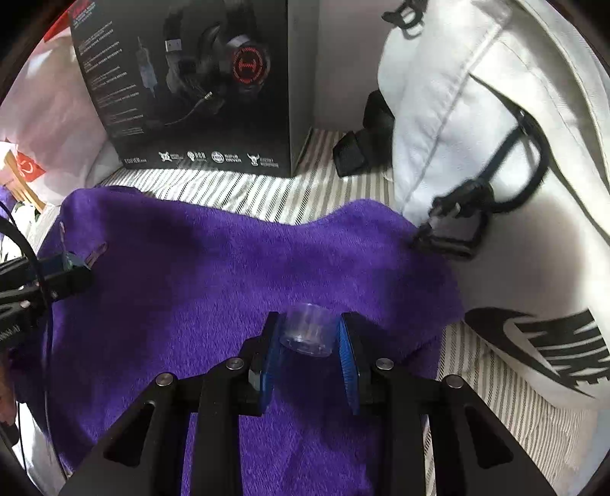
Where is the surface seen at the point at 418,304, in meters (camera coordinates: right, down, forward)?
(0.050, 0.021, 0.099)

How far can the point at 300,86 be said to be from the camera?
137 mm

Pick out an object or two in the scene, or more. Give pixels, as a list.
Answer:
- white Nike backpack (507, 179)
- small clear plastic cylinder (307, 332)

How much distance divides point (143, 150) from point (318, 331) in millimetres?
234

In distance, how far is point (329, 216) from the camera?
130mm

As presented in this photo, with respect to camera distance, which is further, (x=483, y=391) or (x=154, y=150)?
(x=154, y=150)

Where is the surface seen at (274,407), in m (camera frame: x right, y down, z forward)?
(-0.018, 0.076, 0.103)

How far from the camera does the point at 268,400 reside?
0.071 metres

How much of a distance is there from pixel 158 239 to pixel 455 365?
21.4 cm

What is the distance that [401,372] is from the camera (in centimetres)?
7.1

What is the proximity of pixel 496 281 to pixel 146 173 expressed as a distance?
302 millimetres

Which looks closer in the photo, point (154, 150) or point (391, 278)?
point (391, 278)

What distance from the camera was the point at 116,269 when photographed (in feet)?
0.447

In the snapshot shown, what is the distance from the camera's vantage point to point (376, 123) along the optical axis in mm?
178

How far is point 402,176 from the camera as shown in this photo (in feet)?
0.347

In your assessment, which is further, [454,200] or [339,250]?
[339,250]

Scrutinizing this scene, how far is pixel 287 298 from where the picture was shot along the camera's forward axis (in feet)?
0.420

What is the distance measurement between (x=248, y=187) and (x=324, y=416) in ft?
0.569
